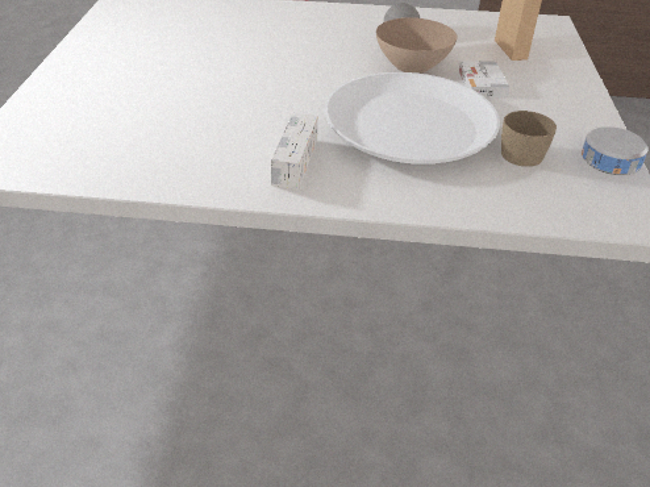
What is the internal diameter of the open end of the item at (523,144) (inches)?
3 inches

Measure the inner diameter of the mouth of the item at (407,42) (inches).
6 inches

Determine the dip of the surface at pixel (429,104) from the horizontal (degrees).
1 degree

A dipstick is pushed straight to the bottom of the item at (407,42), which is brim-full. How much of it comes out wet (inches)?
2 inches

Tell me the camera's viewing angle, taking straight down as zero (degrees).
50 degrees

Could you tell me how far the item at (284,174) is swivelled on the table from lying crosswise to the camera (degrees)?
79 degrees

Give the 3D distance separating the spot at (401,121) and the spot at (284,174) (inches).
10 inches

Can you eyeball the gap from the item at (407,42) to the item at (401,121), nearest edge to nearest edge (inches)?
1 inch

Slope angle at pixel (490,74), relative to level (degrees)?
0 degrees

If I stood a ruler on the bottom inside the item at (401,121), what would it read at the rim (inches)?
1 inch

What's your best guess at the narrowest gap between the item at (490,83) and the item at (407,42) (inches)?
1 inch

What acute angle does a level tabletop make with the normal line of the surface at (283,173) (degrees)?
0 degrees

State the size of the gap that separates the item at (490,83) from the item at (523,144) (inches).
6 inches

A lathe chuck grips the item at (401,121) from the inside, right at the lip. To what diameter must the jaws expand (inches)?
10 inches

